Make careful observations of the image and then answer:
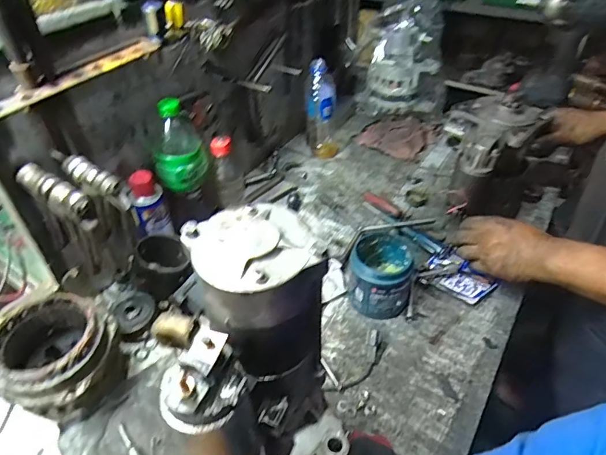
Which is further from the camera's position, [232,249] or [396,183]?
[396,183]

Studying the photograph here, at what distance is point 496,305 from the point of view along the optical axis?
68.4cm

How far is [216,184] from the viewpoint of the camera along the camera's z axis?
2.405ft

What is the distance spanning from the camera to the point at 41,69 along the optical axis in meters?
0.491

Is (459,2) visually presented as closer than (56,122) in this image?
No

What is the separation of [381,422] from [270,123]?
64.9 centimetres

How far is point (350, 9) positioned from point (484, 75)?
0.815 m

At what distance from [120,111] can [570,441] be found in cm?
62.6

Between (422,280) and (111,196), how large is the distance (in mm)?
479

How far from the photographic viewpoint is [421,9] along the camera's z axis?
92.9cm

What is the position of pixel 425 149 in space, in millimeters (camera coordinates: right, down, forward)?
(283, -181, 1011)

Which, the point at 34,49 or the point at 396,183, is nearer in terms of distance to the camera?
the point at 34,49

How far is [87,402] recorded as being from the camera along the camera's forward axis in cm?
53.3

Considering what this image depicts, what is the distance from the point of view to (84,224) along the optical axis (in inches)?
19.69

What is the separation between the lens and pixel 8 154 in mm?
512

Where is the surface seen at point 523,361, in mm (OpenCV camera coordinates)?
(713, 434, 1416)

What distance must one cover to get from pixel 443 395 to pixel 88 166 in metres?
0.537

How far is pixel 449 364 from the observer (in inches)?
24.18

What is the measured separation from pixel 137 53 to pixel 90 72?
68mm

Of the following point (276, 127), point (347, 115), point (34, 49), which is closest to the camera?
point (34, 49)

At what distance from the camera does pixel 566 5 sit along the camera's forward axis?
0.779 m

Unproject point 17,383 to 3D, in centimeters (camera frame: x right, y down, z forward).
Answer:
(-31.5, 17.2, 48.3)

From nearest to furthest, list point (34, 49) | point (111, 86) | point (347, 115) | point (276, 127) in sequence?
1. point (34, 49)
2. point (111, 86)
3. point (276, 127)
4. point (347, 115)
